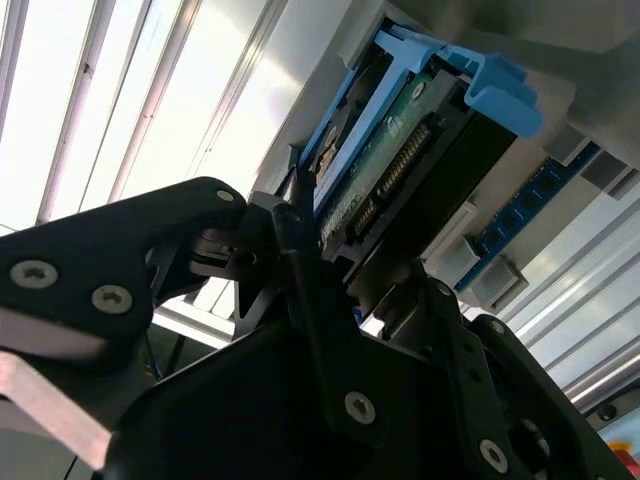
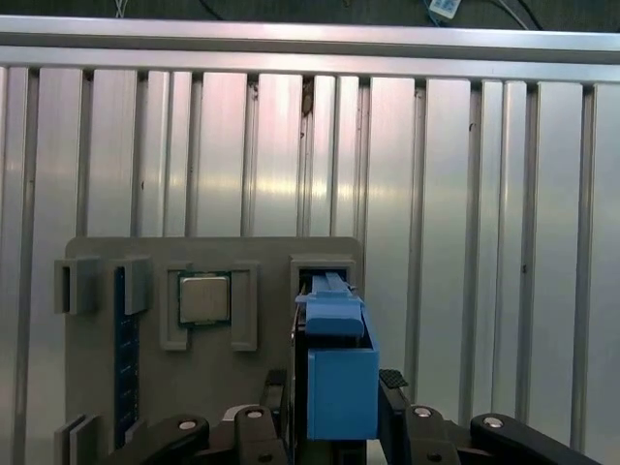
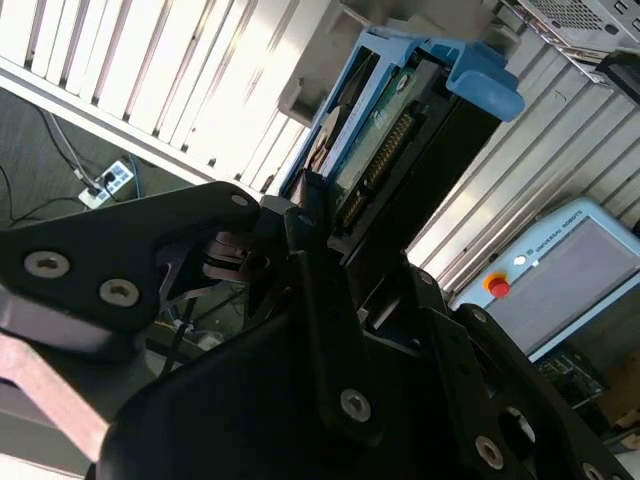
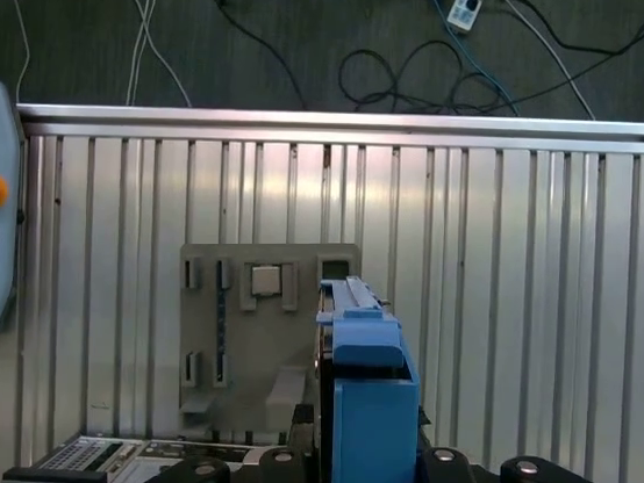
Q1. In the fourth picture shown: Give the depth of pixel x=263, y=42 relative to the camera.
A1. 1397 mm

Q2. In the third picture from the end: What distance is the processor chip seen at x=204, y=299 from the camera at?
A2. 255 mm

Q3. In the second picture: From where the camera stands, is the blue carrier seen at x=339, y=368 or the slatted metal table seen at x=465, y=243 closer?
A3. the blue carrier

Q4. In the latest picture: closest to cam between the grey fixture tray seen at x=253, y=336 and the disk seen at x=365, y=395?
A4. the disk

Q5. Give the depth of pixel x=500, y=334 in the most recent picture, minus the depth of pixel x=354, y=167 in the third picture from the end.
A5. 259 mm

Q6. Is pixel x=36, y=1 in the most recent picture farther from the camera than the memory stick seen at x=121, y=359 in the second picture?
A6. yes

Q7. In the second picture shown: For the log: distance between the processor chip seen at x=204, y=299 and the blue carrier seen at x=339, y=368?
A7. 163 mm

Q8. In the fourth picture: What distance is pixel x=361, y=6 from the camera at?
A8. 1388 mm

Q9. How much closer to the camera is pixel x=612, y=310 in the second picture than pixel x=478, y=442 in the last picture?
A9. 261 mm

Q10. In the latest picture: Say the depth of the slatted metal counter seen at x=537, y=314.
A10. 531 mm

